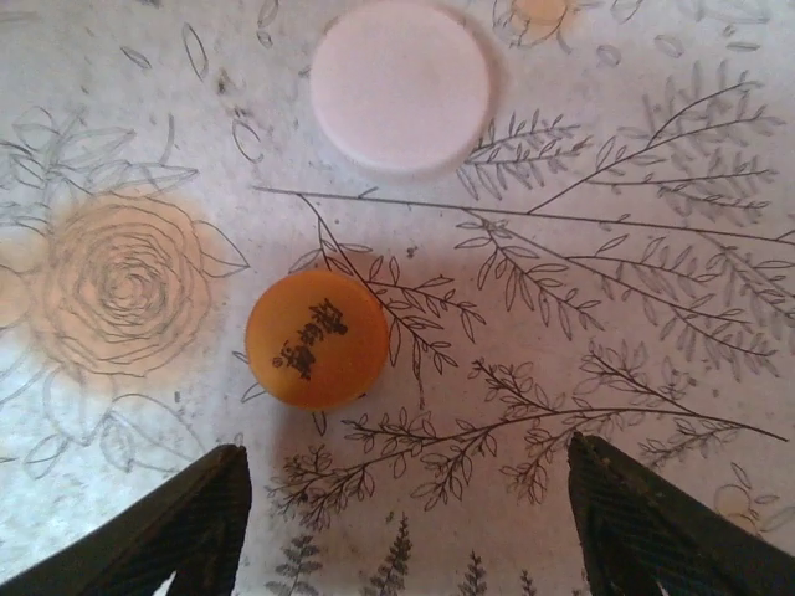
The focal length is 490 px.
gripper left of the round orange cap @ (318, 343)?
no
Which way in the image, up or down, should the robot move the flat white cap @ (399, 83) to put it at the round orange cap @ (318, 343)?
down
